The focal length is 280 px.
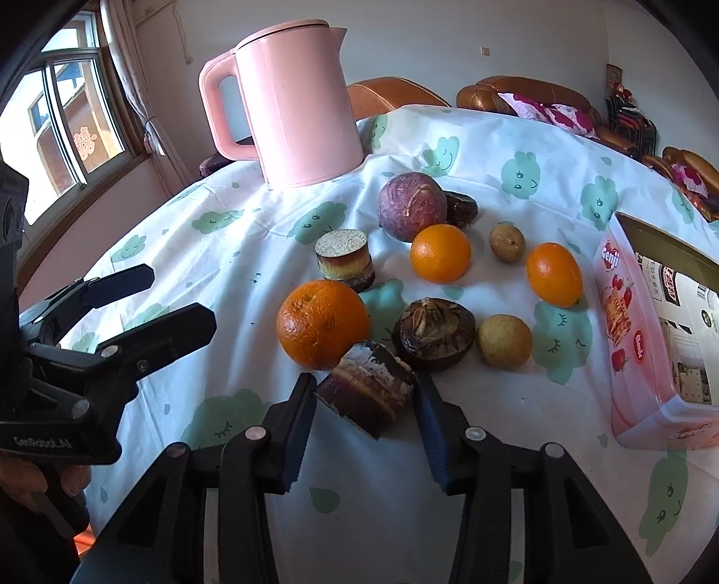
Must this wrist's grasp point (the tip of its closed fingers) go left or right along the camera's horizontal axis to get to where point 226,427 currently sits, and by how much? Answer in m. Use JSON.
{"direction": "left", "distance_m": 0.071}

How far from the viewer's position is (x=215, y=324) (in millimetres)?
106

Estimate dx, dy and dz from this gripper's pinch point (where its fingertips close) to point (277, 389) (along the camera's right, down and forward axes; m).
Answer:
(-0.046, 0.005, 0.006)

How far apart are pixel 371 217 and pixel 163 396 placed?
0.695 ft

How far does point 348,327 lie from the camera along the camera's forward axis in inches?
4.91

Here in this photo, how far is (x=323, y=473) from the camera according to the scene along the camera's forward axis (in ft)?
0.342

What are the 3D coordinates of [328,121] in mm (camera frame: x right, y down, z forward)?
(-40, -222, 271)

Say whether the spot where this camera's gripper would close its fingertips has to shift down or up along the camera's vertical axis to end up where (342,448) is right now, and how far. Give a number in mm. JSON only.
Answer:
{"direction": "down", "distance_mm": 25}

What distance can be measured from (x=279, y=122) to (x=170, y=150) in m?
1.842

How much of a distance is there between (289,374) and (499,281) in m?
0.138

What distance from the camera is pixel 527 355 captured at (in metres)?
0.111

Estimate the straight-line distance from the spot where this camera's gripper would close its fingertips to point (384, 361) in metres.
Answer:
0.030

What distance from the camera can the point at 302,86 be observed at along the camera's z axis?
0.751ft

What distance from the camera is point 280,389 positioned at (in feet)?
0.443

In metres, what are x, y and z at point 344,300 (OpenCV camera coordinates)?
(-0.009, -0.004, 0.129)

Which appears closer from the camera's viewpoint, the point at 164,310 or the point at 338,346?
the point at 338,346

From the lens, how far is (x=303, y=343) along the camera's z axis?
123mm

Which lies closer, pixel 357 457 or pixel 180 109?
pixel 357 457

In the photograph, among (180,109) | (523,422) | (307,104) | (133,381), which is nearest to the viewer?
(133,381)

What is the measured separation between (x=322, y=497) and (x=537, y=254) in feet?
0.560

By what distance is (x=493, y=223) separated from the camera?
0.201 metres

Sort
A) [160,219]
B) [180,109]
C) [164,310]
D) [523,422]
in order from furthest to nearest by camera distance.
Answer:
[180,109] > [160,219] > [164,310] > [523,422]

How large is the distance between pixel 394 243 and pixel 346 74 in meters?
2.299

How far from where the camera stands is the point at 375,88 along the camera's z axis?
0.958 metres

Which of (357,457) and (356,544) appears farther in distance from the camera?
(357,457)

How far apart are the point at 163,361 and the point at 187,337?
0.052ft

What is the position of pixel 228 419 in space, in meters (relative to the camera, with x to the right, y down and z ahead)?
(-0.070, 0.057, 0.122)
